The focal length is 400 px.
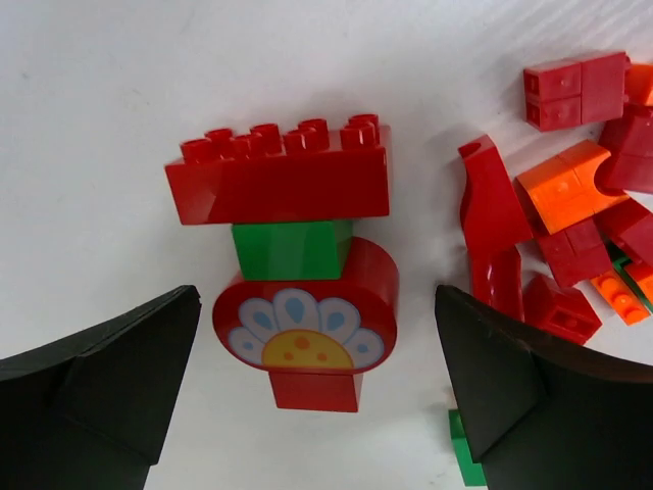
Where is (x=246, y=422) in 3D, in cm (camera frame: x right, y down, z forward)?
(-4.4, 9.0, 21.0)

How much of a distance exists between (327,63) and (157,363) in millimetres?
104

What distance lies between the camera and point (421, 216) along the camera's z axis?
5.49 inches

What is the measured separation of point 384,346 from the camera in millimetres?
129

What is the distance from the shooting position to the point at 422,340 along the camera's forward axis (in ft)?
0.54

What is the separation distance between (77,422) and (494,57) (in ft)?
0.45

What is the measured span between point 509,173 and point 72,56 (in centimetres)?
15.1

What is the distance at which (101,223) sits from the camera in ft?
0.55

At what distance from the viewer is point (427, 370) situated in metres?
0.17

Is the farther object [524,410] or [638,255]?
[638,255]

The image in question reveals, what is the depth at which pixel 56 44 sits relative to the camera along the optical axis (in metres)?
0.13

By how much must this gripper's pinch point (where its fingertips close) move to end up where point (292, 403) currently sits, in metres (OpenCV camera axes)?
(-0.008, 0.041, 0.001)

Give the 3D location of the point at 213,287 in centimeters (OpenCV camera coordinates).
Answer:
(-5.0, 1.6, 17.1)

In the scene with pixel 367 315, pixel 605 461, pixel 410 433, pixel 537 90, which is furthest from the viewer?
pixel 410 433

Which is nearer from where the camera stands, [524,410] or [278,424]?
[524,410]

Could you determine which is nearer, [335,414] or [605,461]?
[605,461]

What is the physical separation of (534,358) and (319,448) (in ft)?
0.53

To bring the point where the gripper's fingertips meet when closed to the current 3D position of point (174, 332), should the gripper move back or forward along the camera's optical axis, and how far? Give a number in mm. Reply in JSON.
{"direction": "back", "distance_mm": 19}

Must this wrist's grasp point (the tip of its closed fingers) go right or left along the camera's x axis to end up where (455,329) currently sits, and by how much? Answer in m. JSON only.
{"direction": "right", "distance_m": 0.046}

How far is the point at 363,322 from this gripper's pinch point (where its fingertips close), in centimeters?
2.9

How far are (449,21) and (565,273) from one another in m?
0.08

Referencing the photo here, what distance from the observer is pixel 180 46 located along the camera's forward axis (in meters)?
0.13

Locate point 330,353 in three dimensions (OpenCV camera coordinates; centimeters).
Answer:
(0.0, 3.5, 13.5)

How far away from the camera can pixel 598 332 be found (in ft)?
0.48

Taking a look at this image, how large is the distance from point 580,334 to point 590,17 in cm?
9.2

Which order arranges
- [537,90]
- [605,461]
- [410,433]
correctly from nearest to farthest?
[605,461]
[537,90]
[410,433]

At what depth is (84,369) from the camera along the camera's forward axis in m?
0.08
